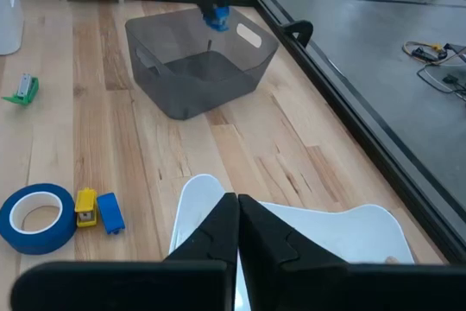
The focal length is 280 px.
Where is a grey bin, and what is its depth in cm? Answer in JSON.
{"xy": [199, 66], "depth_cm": 48.2}
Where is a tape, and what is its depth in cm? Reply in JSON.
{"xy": [39, 242], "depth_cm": 23.9}
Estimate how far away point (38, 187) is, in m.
0.266
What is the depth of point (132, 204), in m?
0.301
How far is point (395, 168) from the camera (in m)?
0.389
